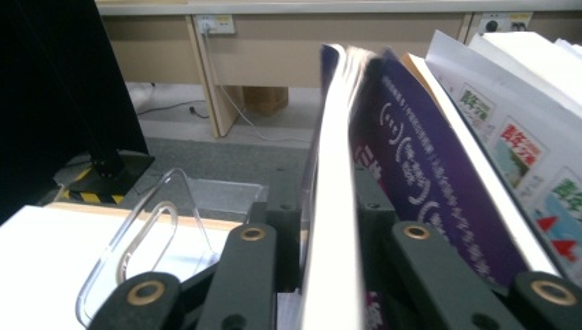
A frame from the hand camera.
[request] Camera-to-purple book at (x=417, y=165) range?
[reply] About 0.128 m from the camera.
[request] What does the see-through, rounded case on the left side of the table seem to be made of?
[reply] clear plastic
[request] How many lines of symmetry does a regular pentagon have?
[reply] A regular pentagon has five lines of symmetry.
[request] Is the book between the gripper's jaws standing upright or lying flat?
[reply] standing upright
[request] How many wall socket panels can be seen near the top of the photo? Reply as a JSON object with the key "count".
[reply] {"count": 2}
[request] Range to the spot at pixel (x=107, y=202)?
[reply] 1.325 m or so.
